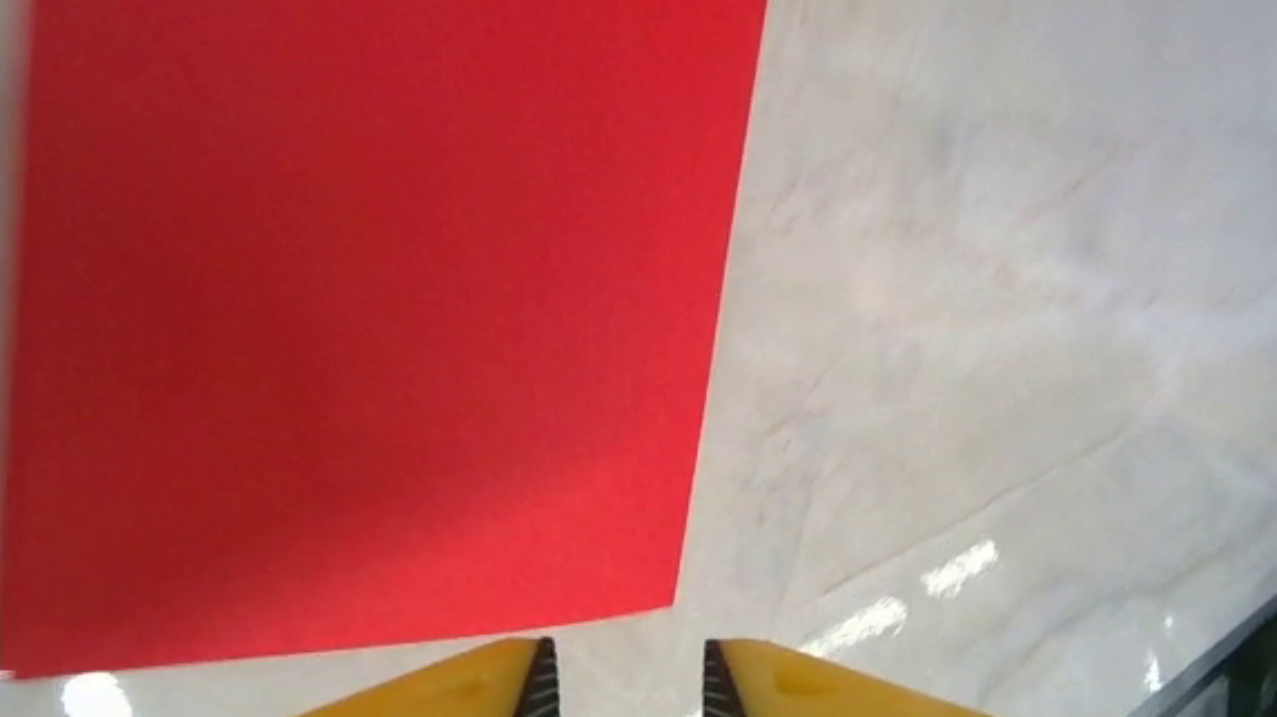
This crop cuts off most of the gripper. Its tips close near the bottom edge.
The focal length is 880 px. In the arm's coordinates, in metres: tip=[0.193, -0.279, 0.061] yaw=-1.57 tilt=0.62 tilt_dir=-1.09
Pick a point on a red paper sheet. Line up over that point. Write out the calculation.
Red paper sheet: pixel (391, 83)
Spot straight below the gripper: (470, 546)
Gap right in the picture ≈ -0.009 m
Gap up in the picture ≈ 0.065 m
Picture right, in the arm's axes = (cos(yaw), sin(yaw)) = (cos(-1.57), sin(-1.57)) = (0.001, -1.000)
Picture up, in the arm's axes = (-sin(yaw), cos(yaw)) = (1.000, 0.001)
Move = gap right * picture right + gap up * picture up = -0.009 * (0.001, -1.000) + 0.065 * (1.000, 0.001) = (0.065, 0.009) m
Goal = tip + move = (0.193, -0.279) + (0.065, 0.009) = (0.258, -0.270) m
Length of the move = sqrt(0.065^2 + 0.009^2) = 0.066 m
Lined up before the move (within 0.02 m)? 0.066 >= 0.02, so no
